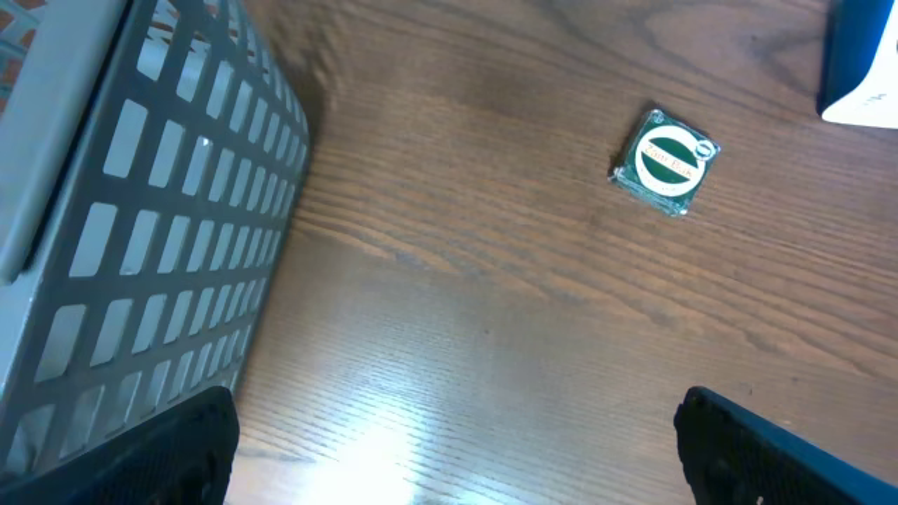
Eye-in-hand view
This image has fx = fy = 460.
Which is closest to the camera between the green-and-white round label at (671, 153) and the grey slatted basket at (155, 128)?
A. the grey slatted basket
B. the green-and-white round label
A
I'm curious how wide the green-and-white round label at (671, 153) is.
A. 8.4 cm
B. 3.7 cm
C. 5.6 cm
C
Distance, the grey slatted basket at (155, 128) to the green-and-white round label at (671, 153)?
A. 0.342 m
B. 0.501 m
A
